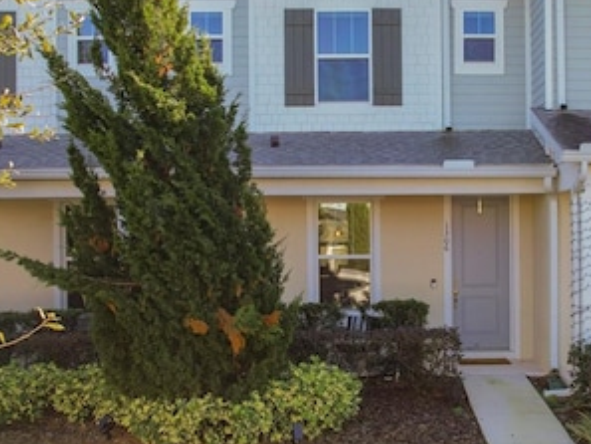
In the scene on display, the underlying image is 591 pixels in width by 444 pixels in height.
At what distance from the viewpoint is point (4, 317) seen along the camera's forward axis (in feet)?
32.0

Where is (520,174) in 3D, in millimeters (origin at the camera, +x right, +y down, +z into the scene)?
(2843, -607, 8102)

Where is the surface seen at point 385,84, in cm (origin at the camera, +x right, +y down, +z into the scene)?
(136, -204, 987)

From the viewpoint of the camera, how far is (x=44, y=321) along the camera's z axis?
310cm

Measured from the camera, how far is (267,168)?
843cm

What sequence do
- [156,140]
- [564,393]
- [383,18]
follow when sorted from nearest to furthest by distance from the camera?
[156,140] → [564,393] → [383,18]

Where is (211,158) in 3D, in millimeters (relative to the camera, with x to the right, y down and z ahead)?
(-701, -554, 6028)

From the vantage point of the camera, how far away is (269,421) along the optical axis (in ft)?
19.3

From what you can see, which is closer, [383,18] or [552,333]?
[552,333]

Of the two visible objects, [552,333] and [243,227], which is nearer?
[243,227]

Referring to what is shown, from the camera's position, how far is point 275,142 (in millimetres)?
9453

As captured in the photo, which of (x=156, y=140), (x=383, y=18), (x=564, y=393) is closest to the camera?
(x=156, y=140)

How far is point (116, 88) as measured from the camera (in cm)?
631

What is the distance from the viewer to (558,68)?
29.6 ft

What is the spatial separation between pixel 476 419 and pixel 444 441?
2.61ft

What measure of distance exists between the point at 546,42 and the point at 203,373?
647cm

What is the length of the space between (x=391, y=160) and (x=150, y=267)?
384 centimetres

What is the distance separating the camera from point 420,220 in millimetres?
9498

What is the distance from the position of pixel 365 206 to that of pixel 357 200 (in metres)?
0.15

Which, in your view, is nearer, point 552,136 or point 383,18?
point 552,136

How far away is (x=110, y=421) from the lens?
662cm

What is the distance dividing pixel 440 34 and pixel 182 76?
16.6ft

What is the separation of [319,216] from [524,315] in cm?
330
